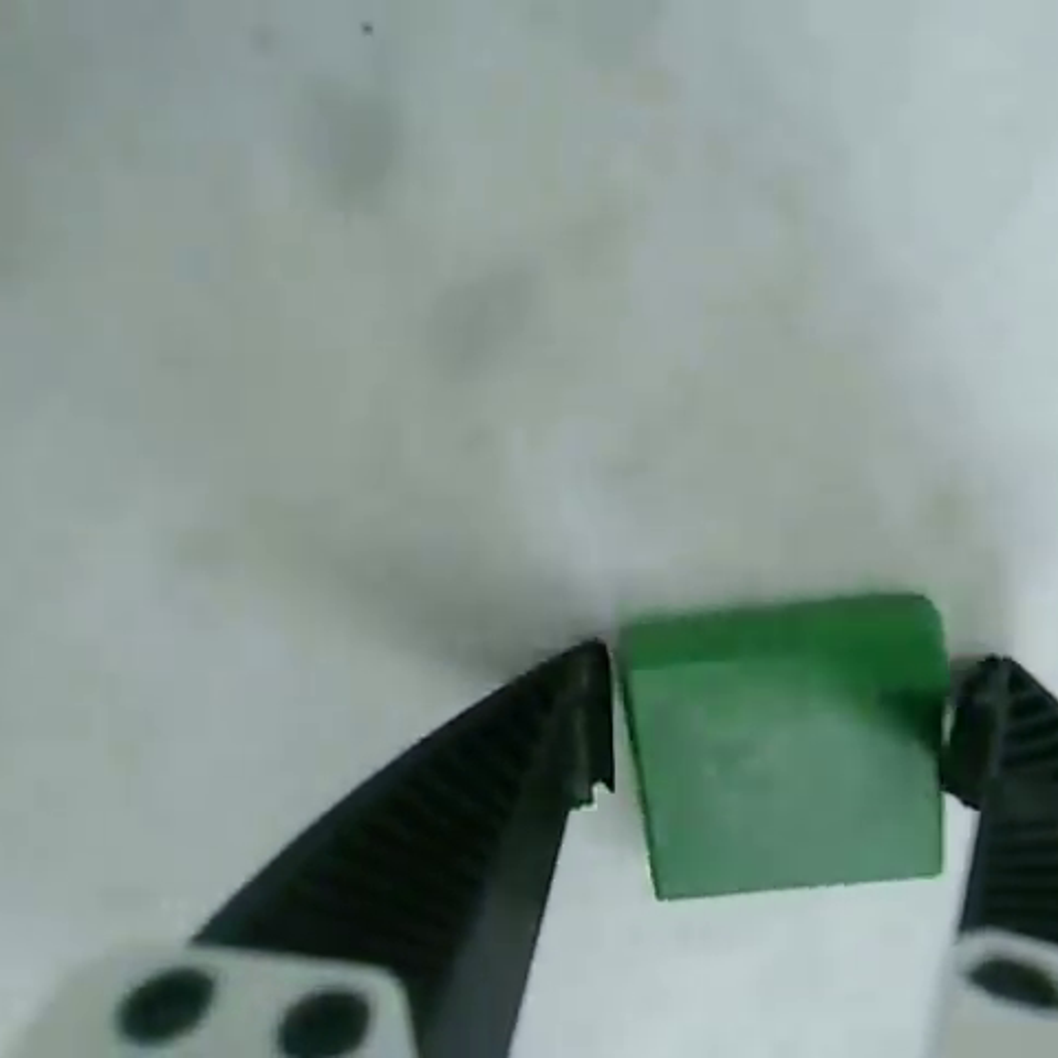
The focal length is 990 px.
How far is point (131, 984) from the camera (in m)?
0.073
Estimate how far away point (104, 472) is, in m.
0.110
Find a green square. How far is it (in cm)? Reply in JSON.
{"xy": [787, 721], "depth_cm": 11.6}
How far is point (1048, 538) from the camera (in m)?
0.113
